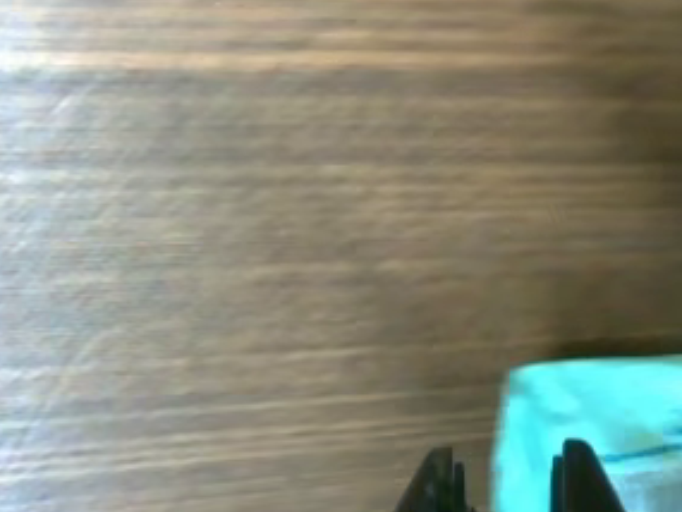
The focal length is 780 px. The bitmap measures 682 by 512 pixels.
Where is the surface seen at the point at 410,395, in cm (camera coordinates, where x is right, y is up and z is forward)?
(1.2, -2.4, 13.5)

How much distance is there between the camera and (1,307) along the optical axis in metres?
0.127

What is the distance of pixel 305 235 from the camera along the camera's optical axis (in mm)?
125

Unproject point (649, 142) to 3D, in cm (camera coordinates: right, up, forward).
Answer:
(5.1, 1.9, 12.2)

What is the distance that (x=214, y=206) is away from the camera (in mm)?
124

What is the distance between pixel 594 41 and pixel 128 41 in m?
0.069

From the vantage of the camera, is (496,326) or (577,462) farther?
(496,326)

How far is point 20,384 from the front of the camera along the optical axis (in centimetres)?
13.1

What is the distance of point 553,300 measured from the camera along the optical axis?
0.130m

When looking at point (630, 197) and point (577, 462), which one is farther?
point (630, 197)

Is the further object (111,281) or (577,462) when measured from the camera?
(111,281)

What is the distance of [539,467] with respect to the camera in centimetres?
11.9

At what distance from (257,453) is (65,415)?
30 millimetres

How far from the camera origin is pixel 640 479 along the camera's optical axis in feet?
0.375

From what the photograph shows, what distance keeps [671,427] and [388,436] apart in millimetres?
48

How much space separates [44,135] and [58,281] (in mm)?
22

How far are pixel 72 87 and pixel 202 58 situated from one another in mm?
18

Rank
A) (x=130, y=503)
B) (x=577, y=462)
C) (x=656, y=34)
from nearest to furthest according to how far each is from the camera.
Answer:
(x=577, y=462), (x=656, y=34), (x=130, y=503)

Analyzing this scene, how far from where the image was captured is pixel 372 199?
12.4 cm

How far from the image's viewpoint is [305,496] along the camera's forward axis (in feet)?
0.460

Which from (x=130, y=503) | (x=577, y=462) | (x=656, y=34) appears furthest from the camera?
(x=130, y=503)

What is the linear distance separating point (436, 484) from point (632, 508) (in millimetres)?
49

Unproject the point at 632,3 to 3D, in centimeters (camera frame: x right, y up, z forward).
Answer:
(4.6, 4.0, 11.5)
